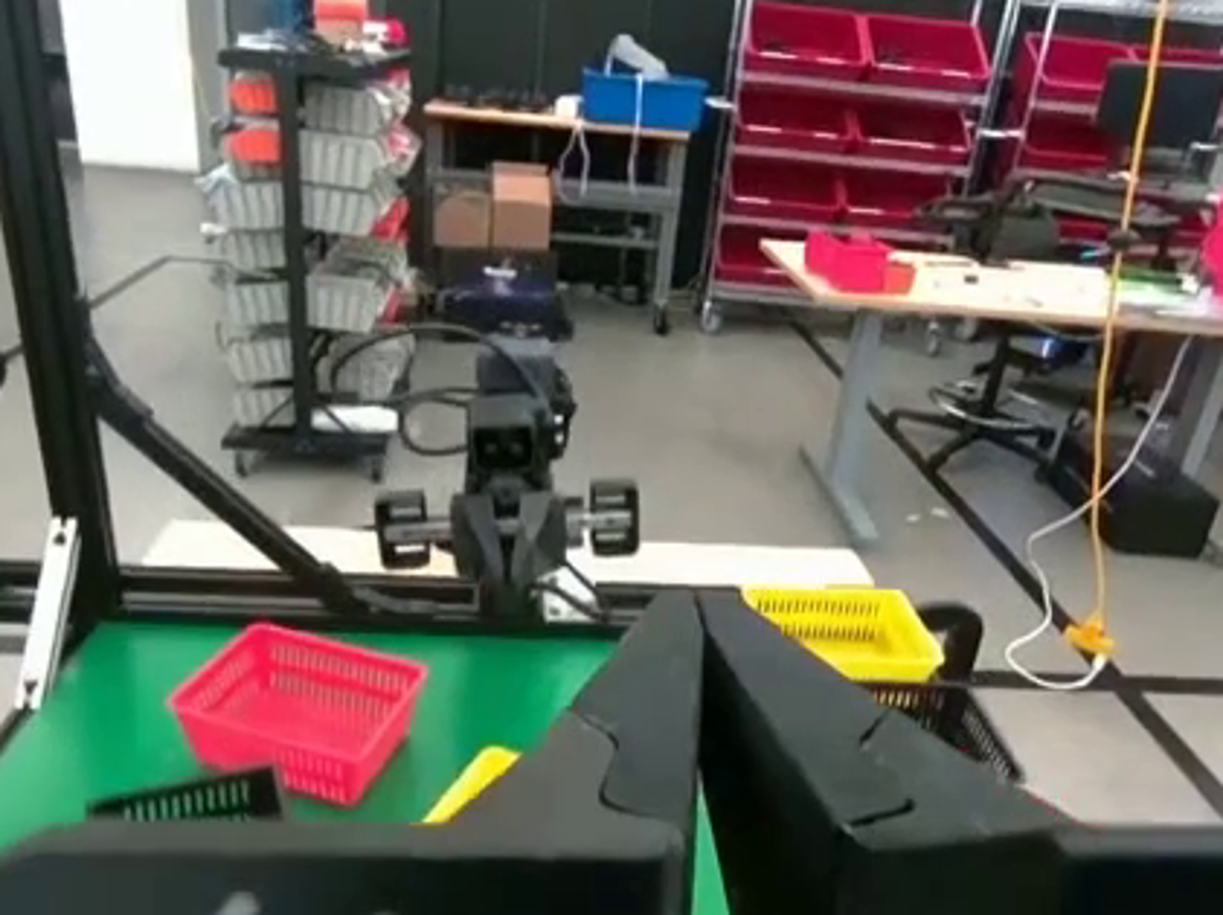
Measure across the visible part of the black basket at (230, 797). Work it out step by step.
Real size ≈ 9.5 cm
Edge pixels: (114, 797), (279, 792)
Apparent size = √((279 - 114)² + (797 - 792)²) = 165 px
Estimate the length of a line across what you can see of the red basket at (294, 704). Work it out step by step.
Real size ≈ 15.4 cm
Edge pixels: (191, 677), (400, 740)
Apparent size = √((400 - 191)² + (740 - 677)²) = 218 px
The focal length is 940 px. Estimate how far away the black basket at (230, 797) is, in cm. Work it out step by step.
Distance = focal length × real size / apparent size = 940 × 9.5 / 165 = 54.1 cm
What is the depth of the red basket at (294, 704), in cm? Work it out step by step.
Distance = focal length × real size / apparent size = 940 × 15.4 / 218 = 66.4 cm
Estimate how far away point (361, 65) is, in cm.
249.4
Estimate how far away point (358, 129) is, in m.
2.545
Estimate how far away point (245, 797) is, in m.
0.588
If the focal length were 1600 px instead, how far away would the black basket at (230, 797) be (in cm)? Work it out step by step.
Distance = focal length × real size / apparent size = 1600 × 9.5 / 165 = 92.1 cm
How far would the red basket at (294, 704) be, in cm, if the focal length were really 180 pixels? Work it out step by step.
Distance = focal length × real size / apparent size = 180 × 15.4 / 218 = 12.7 cm
